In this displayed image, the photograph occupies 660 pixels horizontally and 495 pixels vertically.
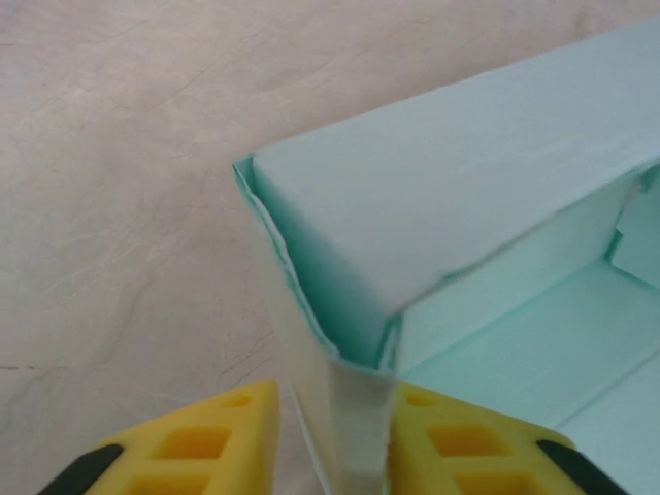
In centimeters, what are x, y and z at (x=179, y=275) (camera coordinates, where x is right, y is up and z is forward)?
(-6.6, -1.2, 18.4)

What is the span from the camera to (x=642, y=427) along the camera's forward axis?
0.149 meters

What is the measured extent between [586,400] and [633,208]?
0.077 meters

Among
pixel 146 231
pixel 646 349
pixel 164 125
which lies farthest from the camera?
pixel 164 125

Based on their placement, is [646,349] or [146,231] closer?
[646,349]

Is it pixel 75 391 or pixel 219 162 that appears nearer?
pixel 75 391

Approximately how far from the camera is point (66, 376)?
0.169 metres

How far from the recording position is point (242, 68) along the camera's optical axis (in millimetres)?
233

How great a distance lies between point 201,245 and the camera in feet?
0.622

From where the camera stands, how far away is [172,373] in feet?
0.548

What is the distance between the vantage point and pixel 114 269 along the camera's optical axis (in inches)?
7.36

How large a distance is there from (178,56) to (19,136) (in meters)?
0.099

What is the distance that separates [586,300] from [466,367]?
2.38 inches

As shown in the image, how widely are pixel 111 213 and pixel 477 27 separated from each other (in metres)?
0.229

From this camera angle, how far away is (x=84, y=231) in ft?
0.643

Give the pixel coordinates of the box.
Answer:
(443, 186)

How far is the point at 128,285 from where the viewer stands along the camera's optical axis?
0.602 feet

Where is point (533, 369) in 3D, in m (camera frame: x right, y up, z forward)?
(0.083, -0.048, 0.160)
